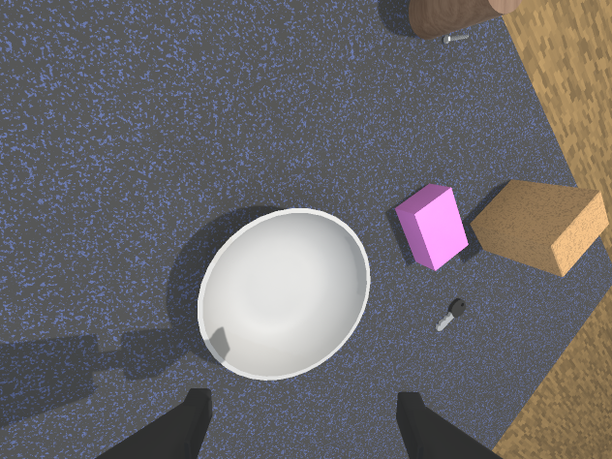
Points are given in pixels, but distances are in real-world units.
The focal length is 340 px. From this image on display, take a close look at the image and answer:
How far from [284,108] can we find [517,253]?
0.232m

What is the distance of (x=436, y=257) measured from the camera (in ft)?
0.919

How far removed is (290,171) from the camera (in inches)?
9.28

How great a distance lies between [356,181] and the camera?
259 millimetres

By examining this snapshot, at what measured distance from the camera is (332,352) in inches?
9.94

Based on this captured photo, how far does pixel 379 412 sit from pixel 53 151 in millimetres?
337

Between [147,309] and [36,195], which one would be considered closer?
[36,195]

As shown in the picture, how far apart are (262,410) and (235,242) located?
0.498 ft

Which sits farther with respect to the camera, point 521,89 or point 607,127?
point 607,127

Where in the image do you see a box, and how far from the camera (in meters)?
(541,224), 0.274 meters

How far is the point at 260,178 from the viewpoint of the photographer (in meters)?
0.228

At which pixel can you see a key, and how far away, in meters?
(453,312), 0.337 meters

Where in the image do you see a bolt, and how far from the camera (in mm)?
[454,38], 259 mm

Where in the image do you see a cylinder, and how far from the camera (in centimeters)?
(455,13), 21.3 centimeters

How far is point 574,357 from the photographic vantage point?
1.863 meters

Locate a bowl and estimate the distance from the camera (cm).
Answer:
(284, 293), 25.3 cm

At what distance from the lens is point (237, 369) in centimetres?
22.3

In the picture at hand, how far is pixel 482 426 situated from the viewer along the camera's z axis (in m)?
0.418

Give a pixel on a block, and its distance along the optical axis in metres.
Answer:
(432, 226), 0.270 metres

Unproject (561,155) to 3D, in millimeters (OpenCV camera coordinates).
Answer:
(260, -76, 351)

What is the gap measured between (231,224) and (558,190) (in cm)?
26.9

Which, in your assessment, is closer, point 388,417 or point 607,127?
point 388,417

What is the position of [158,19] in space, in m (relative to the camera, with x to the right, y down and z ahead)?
(-0.079, -0.113, 0.183)
